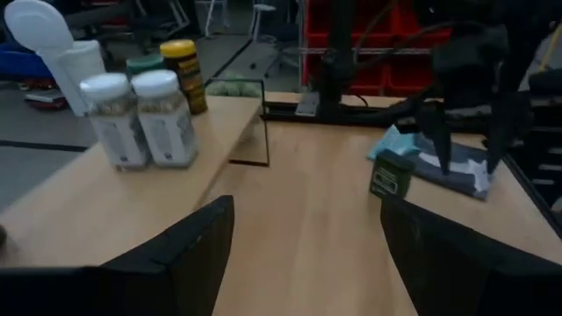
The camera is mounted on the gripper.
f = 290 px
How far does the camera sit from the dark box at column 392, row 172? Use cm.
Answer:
Depth: 44.8 centimetres.
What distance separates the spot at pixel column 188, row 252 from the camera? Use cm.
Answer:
Depth: 6.8 centimetres.
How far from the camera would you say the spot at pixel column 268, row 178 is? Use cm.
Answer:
54.7 centimetres or so.
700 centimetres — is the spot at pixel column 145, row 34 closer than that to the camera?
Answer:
yes
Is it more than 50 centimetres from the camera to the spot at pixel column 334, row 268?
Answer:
no
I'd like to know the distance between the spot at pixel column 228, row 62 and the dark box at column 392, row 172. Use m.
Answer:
They're about 3.375 metres apart.
